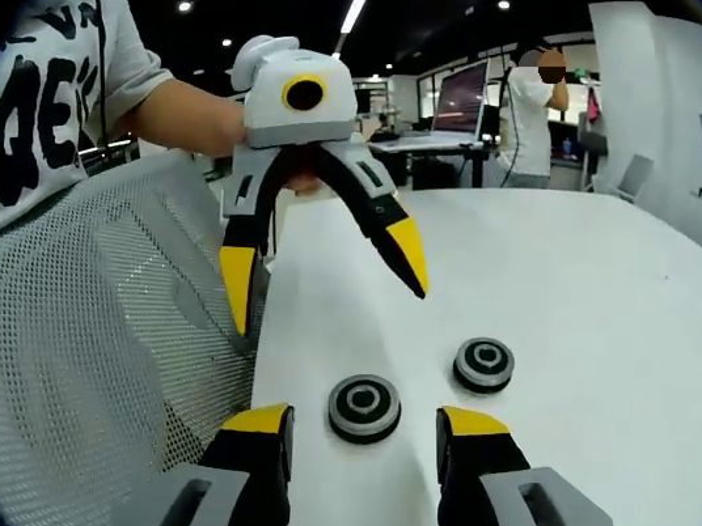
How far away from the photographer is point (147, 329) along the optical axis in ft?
0.486

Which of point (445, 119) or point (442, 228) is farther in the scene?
point (445, 119)

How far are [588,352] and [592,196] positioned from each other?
694mm

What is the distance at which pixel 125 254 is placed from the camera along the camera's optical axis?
0.508 feet

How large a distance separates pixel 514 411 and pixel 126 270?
27.9cm

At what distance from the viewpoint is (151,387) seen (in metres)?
0.129

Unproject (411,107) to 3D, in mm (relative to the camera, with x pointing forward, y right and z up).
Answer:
(4411, 1068, 2828)

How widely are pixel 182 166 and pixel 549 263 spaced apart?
0.446 m

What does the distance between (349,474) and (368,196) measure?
167 mm

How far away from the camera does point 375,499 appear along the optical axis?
0.105 metres

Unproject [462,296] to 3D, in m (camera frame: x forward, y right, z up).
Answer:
(0.248, 0.106, -0.031)

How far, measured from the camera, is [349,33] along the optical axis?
2.763m

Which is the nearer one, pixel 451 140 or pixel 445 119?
pixel 451 140

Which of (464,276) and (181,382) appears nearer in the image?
(181,382)

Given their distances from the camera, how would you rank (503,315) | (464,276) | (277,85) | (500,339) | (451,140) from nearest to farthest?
1. (277,85)
2. (500,339)
3. (503,315)
4. (464,276)
5. (451,140)

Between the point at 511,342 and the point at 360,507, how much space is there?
6.42 inches

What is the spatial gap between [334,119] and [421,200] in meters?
0.376

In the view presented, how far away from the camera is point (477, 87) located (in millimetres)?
545

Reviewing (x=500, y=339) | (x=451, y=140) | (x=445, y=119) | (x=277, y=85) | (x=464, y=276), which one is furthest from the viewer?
(x=445, y=119)

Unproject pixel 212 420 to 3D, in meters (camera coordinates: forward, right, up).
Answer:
(0.152, -0.097, -0.107)

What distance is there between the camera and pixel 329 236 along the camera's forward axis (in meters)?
0.399

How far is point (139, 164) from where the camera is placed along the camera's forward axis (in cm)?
19.8

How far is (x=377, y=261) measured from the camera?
0.320 m
